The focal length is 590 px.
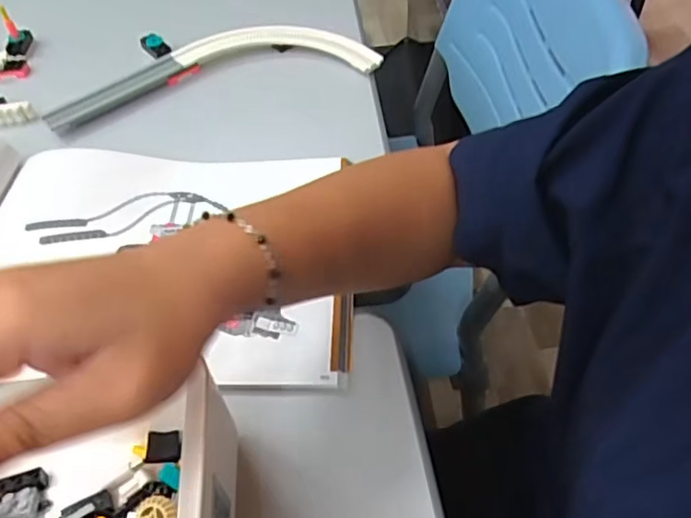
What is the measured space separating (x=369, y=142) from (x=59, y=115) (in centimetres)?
28.5

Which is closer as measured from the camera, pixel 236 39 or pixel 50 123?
pixel 50 123

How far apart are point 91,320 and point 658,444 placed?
196 mm

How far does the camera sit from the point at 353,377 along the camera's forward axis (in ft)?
1.138

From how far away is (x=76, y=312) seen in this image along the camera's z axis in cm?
17.7

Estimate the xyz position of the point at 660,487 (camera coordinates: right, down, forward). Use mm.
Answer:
(109, 79, 206)

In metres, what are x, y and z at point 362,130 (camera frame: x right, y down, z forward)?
(0.017, -0.127, 0.587)

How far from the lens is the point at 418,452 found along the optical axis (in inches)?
12.53

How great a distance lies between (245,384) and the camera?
344 mm

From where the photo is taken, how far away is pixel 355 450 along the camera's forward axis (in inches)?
12.70

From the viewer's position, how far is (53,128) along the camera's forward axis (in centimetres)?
50.4

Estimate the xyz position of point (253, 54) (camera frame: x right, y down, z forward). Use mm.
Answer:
(-88, -196, 570)

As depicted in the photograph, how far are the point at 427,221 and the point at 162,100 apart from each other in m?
0.333

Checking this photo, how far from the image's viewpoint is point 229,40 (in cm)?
56.2

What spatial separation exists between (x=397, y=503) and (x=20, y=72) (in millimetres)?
524

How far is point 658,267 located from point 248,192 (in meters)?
0.317

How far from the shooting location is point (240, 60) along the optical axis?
22.31 inches

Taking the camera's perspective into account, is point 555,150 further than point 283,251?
Yes

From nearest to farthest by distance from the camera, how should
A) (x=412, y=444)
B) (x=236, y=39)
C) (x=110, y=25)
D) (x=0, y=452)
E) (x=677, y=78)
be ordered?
(x=0, y=452) < (x=677, y=78) < (x=412, y=444) < (x=236, y=39) < (x=110, y=25)

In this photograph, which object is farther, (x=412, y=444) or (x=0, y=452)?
(x=412, y=444)

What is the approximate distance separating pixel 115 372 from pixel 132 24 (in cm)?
116.3

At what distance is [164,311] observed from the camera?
193 mm

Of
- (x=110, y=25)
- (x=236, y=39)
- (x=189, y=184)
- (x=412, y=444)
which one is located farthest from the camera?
(x=110, y=25)
